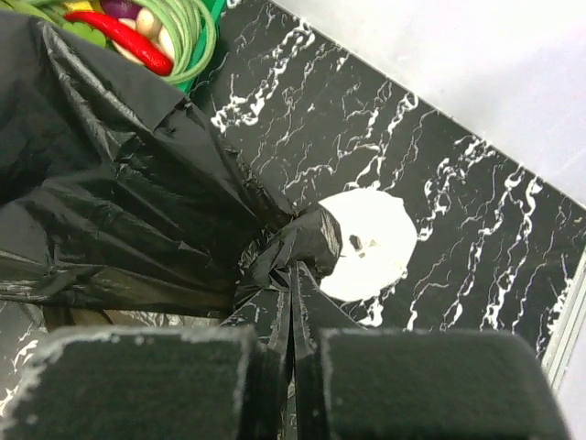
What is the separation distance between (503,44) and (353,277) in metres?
0.354

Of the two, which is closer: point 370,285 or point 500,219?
point 370,285

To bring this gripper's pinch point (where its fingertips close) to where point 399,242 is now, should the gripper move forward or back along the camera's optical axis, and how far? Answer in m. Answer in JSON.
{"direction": "forward", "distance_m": 0.291}

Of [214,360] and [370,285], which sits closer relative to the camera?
[214,360]

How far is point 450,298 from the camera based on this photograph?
0.536m

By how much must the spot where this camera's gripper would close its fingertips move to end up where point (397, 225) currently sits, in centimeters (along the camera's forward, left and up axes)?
(29.0, -12.6, 1.7)

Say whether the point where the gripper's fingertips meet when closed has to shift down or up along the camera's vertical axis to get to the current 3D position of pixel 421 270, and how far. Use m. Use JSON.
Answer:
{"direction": "down", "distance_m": 0.051}

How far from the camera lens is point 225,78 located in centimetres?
56.3

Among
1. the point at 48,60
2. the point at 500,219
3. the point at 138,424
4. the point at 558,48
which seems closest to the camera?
the point at 138,424

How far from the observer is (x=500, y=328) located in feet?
1.763

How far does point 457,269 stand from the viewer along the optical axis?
0.548m

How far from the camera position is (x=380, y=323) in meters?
0.513

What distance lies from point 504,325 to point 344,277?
0.293m

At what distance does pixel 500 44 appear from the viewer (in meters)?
0.457

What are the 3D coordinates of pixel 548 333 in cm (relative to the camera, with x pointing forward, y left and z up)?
(54.7, -38.9, -16.8)

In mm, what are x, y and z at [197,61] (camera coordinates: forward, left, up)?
(493, 137, 224)

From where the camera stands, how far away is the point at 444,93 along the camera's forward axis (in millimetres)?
574

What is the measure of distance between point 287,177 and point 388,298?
0.232 meters

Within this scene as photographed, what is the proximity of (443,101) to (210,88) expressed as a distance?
0.378 metres

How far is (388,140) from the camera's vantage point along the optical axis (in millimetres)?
580

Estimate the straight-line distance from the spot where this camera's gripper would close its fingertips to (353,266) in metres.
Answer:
0.295

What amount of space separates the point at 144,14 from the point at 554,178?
68.0cm

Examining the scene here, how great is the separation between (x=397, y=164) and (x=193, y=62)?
1.112 ft

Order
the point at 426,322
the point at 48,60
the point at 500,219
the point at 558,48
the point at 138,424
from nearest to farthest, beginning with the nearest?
1. the point at 138,424
2. the point at 48,60
3. the point at 558,48
4. the point at 426,322
5. the point at 500,219

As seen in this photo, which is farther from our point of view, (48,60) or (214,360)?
(48,60)

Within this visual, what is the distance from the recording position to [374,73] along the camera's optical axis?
605 mm

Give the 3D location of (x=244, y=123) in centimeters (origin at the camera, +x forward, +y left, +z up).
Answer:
(55.0, 8.1, 15.4)
